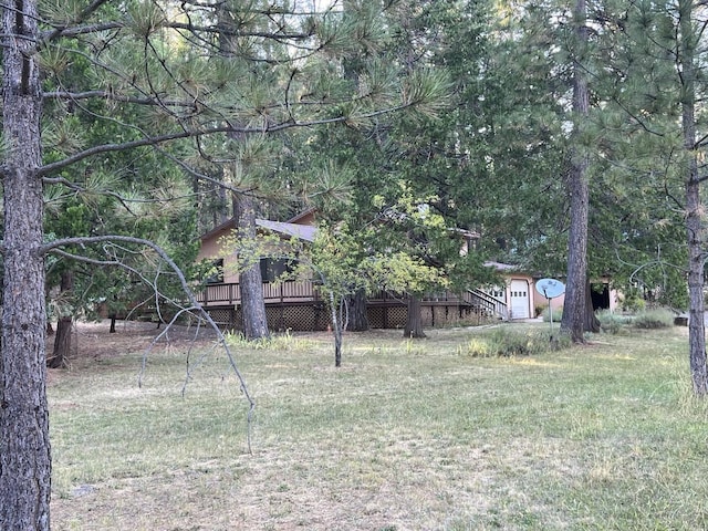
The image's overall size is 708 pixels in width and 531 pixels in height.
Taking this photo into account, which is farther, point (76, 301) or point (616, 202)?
point (616, 202)

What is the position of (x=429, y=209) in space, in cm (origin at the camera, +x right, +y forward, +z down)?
(186, 1432, -137)

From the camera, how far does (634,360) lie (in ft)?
35.3

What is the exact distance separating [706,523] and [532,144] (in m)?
11.7

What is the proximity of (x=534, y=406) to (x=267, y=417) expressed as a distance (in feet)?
9.61

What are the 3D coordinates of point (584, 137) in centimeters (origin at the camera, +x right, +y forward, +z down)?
(257, 650, -142)

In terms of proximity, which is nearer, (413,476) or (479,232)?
(413,476)

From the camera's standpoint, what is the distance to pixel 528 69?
13227mm

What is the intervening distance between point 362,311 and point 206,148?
1657 cm

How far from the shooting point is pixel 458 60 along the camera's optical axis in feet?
48.1

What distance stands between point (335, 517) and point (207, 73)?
2.59 meters

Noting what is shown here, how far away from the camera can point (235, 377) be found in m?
9.66

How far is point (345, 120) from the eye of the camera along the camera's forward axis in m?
3.06

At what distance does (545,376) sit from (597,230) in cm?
793

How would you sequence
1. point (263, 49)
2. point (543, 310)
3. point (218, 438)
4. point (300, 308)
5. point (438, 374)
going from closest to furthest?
point (263, 49)
point (218, 438)
point (438, 374)
point (300, 308)
point (543, 310)

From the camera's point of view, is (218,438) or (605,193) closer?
(218,438)

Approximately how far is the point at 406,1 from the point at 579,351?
10507 mm

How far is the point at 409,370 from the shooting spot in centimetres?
1003

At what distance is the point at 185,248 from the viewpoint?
11148 mm

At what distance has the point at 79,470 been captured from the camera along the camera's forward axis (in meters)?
4.59

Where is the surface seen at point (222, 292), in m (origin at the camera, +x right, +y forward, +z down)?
(-4.84, 21.58, 1.00)

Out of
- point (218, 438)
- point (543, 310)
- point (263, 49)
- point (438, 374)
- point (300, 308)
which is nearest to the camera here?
point (263, 49)

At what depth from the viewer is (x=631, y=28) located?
6363 mm
